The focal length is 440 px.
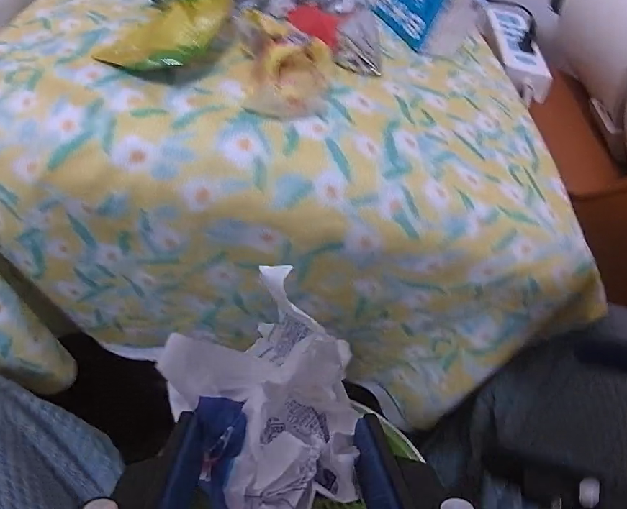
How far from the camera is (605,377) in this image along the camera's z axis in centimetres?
25.5

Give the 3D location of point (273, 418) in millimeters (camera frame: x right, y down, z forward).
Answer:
(-10, 42, 109)

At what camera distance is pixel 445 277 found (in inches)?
9.34

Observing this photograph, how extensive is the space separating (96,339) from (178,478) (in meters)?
0.266

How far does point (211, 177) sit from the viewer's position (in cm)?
19.3

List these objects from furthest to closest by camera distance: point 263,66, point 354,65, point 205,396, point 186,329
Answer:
point 186,329, point 354,65, point 263,66, point 205,396

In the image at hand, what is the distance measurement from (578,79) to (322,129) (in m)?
0.577

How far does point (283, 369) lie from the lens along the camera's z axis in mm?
114

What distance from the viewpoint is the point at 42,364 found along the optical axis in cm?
23.4

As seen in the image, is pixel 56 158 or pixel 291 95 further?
pixel 291 95

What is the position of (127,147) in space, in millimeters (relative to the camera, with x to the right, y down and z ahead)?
(-82, -51, 183)

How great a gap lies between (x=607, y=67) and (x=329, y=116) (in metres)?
0.421

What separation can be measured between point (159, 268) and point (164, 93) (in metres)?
0.095

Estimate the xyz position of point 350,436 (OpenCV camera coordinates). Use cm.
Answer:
(1.0, 4.8, 11.2)

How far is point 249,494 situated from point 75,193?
0.522ft

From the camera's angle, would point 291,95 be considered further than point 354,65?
No

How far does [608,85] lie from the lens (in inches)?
16.28

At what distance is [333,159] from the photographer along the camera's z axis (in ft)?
0.678

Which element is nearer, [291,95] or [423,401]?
[291,95]

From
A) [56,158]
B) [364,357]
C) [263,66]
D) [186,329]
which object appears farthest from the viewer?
[364,357]

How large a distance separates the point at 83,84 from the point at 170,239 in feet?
0.316

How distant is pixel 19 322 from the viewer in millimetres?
218

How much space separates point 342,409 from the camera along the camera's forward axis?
115 millimetres
